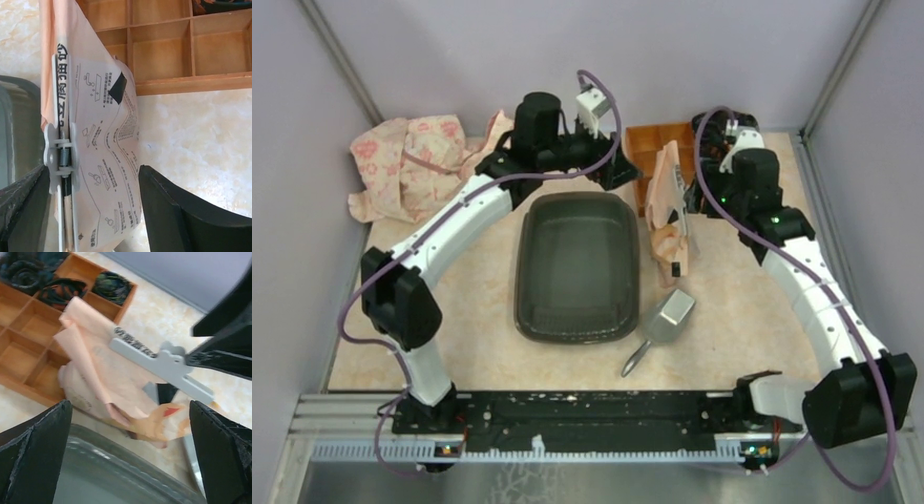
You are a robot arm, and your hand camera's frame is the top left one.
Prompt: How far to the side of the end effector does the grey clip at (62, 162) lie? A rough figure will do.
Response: left by 2 cm

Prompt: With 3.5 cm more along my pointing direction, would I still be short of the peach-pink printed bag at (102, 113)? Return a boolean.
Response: true

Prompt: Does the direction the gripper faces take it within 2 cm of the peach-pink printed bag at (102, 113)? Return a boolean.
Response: false

